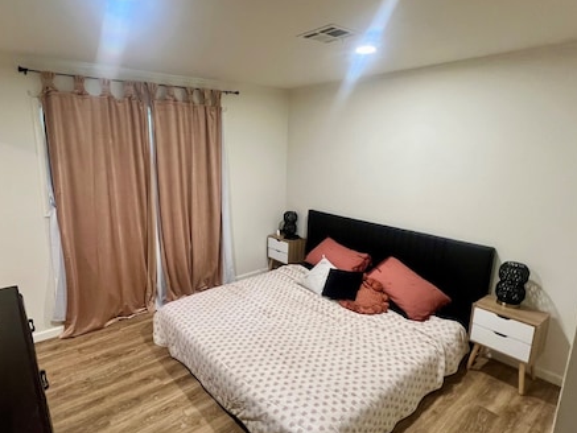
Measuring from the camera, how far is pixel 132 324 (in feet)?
10.3

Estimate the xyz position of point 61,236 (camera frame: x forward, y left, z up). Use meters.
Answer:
(2.72, 1.95, -0.18)

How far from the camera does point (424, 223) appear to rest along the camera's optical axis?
3.25 m

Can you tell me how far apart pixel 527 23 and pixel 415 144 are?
1257 mm

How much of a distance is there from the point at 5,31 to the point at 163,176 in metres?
1.64

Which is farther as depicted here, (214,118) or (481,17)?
(214,118)

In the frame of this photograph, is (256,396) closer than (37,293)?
Yes

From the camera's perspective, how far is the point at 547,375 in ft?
9.08

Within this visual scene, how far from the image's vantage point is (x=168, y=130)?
323 centimetres

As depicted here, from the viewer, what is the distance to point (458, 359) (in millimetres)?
2716

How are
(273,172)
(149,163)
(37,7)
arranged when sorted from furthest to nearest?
(273,172) > (149,163) > (37,7)

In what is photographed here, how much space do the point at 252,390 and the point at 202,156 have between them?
2374 mm

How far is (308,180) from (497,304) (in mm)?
2222

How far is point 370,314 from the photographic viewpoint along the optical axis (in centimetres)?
286

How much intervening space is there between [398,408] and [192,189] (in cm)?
256

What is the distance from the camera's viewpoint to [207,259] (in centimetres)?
383

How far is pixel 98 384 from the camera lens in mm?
2317

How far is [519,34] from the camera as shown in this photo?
7.43ft

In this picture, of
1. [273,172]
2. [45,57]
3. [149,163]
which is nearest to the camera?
[45,57]

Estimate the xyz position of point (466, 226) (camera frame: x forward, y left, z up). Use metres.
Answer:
(3.02, -1.41, -0.08)

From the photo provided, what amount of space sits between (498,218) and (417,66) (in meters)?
1.38

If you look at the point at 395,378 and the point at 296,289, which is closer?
the point at 395,378

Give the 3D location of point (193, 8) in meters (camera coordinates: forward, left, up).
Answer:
(1.68, 0.49, 1.04)
